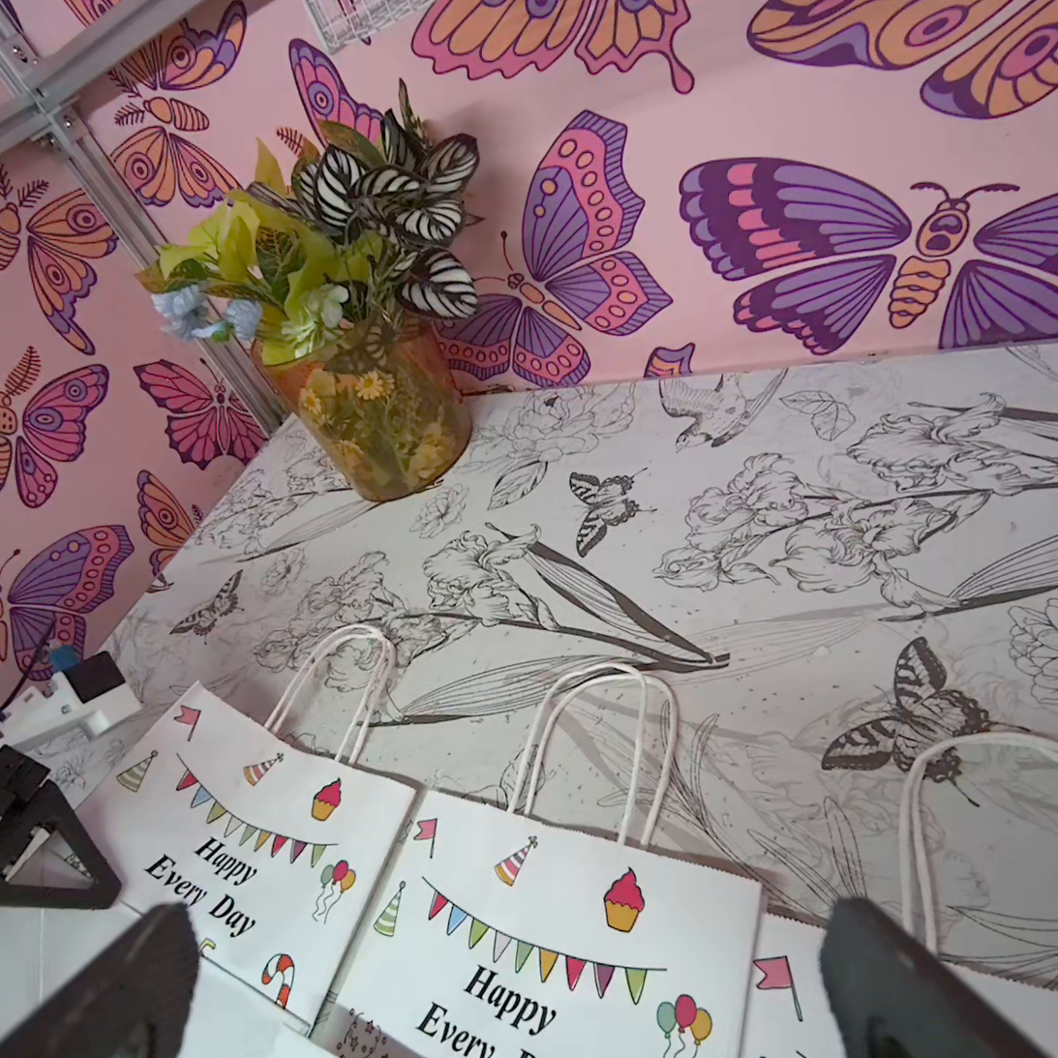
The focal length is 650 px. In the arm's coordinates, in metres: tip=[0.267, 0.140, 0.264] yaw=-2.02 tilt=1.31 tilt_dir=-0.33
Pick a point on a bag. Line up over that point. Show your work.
Bag: at (544, 978)
Spot straight below the gripper: below the image
Gap right in the image ≈ -0.087 m
Gap up in the image ≈ 0.073 m
Image right, in the arm's axes = (cos(yaw), sin(yaw)) = (cos(-2.02), sin(-2.02)) = (-0.434, -0.901)
Image up, in the arm's axes = (-sin(yaw), cos(yaw)) = (0.901, -0.434)
Move = gap right × image right + gap up × image up = -0.087 × (-0.434, -0.901) + 0.073 × (0.901, -0.434) = (0.104, 0.047) m
New position = tip + move = (0.267, 0.140) + (0.104, 0.047) = (0.371, 0.187) m
Length of the move = √(0.104² + 0.047²) = 0.114 m
Lined up before moving (within 0.02 m)? 0.114 ≥ 0.02, so no
